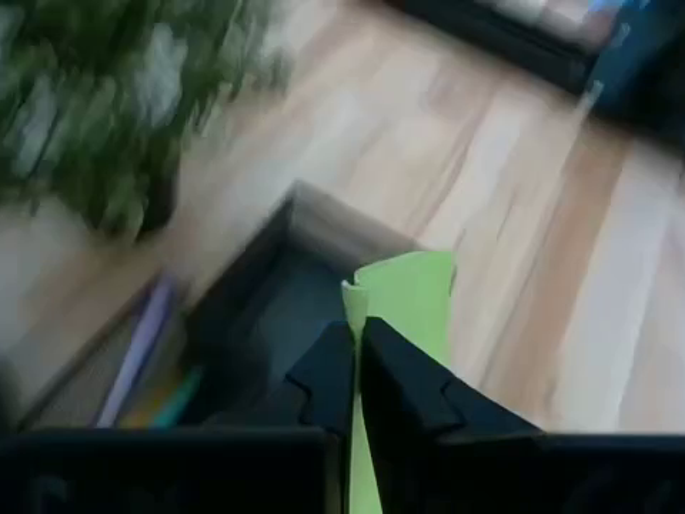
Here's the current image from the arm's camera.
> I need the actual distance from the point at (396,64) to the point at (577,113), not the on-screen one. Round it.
Looks like 17 cm.
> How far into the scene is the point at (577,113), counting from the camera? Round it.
42 cm.
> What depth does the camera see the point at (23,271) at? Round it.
Roughly 26 cm from the viewpoint.
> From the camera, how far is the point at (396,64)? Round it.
That's 42 cm.
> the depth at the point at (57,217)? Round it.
About 28 cm.
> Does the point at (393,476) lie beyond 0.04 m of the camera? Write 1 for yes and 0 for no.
1
